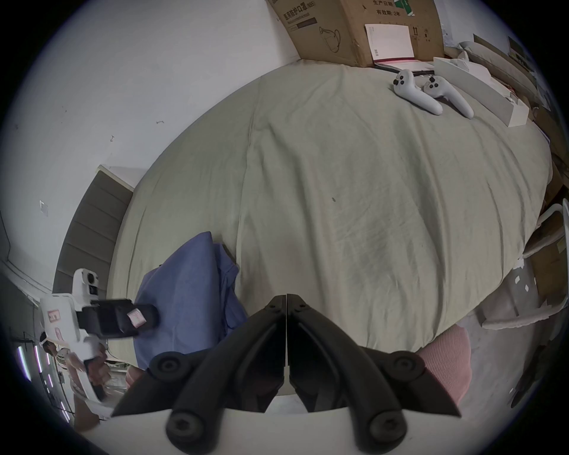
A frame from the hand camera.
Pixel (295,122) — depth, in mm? 289 mm
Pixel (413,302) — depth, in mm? 109 mm
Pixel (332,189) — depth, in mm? 191 mm
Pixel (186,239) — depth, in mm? 278 mm
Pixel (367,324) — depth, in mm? 119 mm
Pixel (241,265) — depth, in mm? 199 mm
